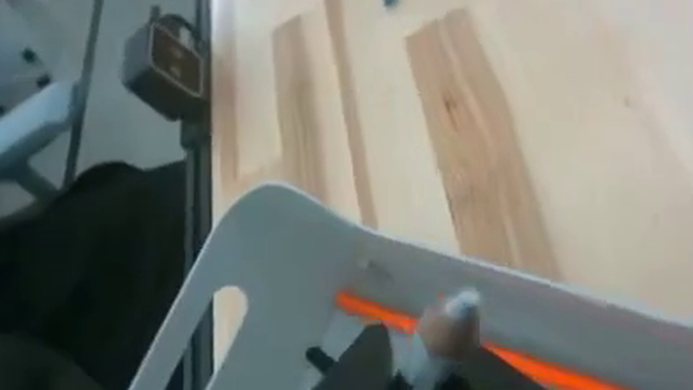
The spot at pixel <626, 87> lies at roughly 0.237 metres from the camera.
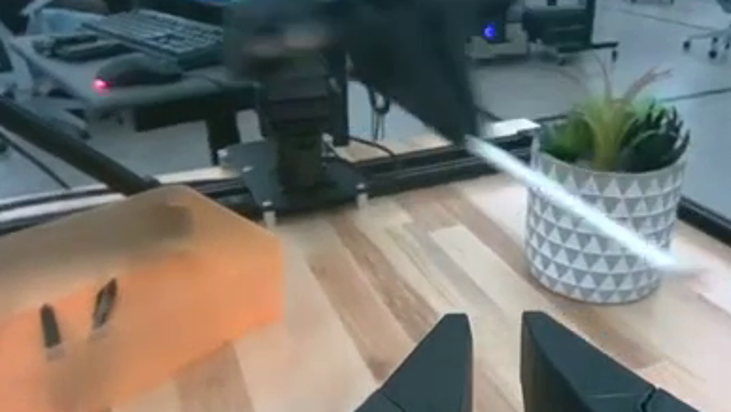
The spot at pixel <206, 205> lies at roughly 0.582 metres from the camera.
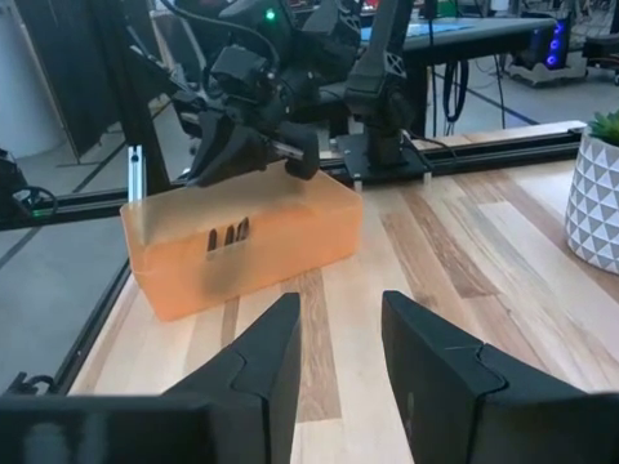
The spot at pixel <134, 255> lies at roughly 0.429 metres from the camera.
